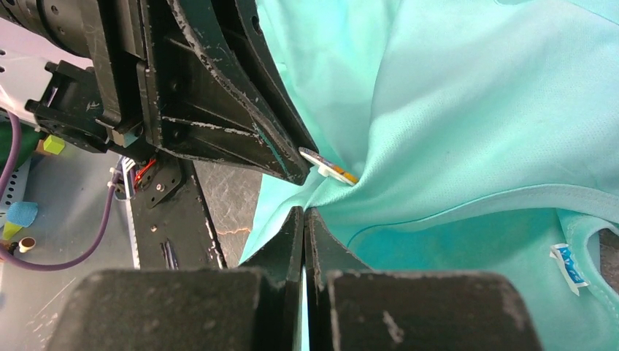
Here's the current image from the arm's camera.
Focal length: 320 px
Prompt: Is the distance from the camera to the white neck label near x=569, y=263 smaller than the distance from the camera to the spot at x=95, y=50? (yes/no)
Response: No

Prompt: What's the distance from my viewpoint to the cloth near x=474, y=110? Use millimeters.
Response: 173 mm

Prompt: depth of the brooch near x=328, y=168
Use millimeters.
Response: 157 mm

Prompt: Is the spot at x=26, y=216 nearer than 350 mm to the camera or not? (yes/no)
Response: No

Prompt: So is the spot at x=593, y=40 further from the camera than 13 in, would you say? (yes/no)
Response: No

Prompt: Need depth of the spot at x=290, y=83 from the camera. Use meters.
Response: 0.28 m

